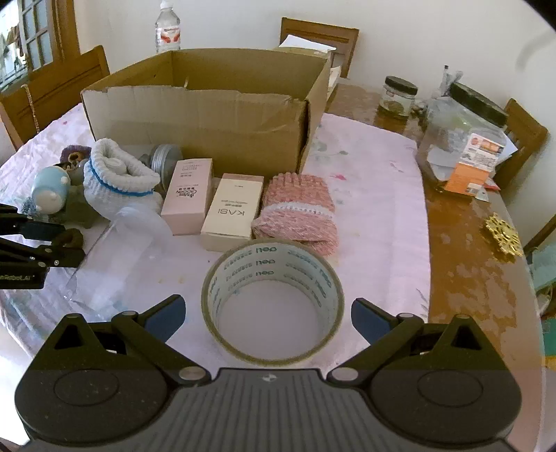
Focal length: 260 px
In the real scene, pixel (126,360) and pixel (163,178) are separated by 8.1 in, point to point.
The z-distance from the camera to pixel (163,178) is 8.9 in.
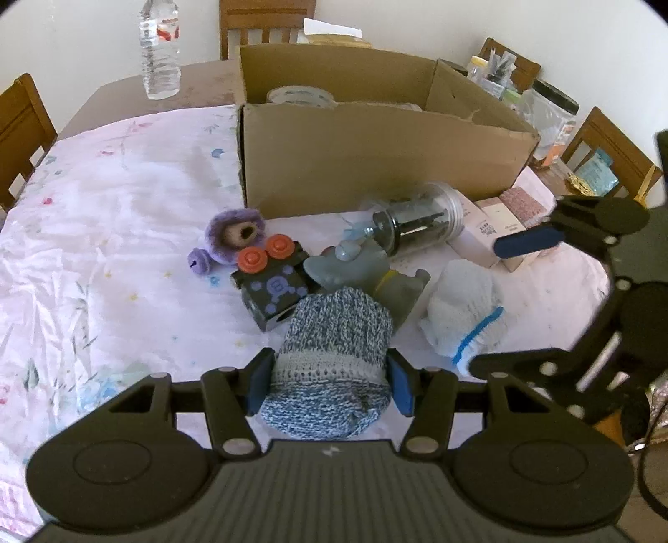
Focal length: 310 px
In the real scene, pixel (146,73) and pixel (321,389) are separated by 21.2 in, point to point.
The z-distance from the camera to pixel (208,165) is 11.6 in.
